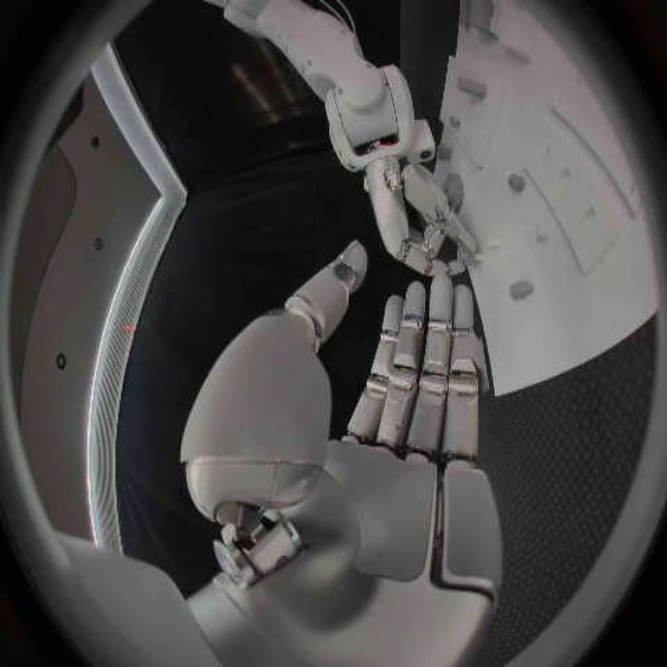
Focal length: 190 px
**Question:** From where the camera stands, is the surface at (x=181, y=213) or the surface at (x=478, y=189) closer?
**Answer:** the surface at (x=478, y=189)

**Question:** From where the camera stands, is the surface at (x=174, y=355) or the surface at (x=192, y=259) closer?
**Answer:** the surface at (x=174, y=355)

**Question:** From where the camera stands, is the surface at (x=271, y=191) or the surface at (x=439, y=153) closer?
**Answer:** the surface at (x=439, y=153)

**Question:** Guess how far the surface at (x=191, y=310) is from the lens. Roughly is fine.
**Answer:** 32 inches

